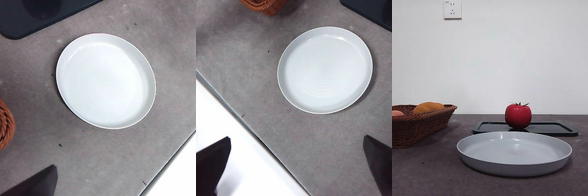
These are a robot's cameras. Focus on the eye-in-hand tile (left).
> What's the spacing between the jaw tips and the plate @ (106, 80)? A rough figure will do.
The plate @ (106, 80) lies roughly 31 cm from the fingertips.
